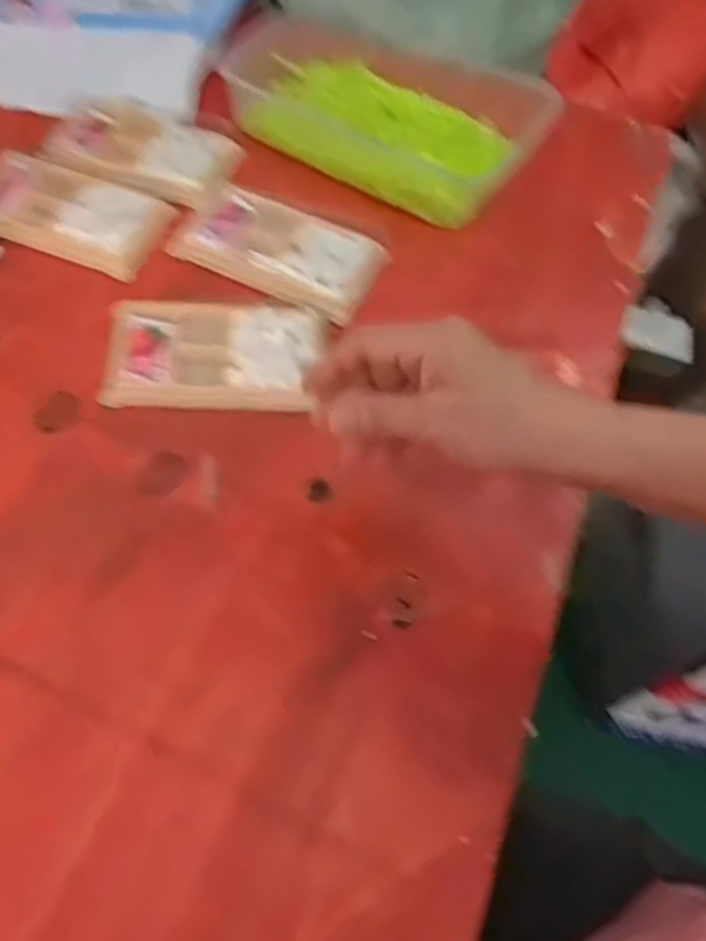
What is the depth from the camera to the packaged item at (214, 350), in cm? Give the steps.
Edge pixels: (107, 351), (320, 357)
Physical size across the view ≈ 13.6 cm
Size in pixels = √((320 − 107)² + (357 − 351)²) = 213 px
Focal length ≈ 740 px
Distance from the camera = focal length × physical size / size in pixels = 740 × 13.6 / 213 = 47.2 cm
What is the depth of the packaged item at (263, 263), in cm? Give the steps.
Edge pixels: (190, 214), (370, 288)
Physical size across the view ≈ 14.0 cm
Size in pixels = √((370 − 190)² + (288 − 214)²) = 195 px
Distance from the camera = focal length × physical size / size in pixels = 740 × 14.0 / 195 = 53.1 cm
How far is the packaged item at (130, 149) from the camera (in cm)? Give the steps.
Edge pixels: (60, 122), (229, 181)
Physical size across the view ≈ 14.1 cm
Size in pixels = √((229 − 60)² + (181 − 122)²) = 179 px
Distance from the camera = focal length × physical size / size in pixels = 740 × 14.1 / 179 = 58.3 cm
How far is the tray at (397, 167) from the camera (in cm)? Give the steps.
Edge pixels: (217, 68), (537, 148)
Physical size across the view ≈ 26.8 cm
Size in pixels = √((537 − 217)² + (148 − 68)²) = 330 px
Distance from the camera = focal length × physical size / size in pixels = 740 × 26.8 / 330 = 60.1 cm
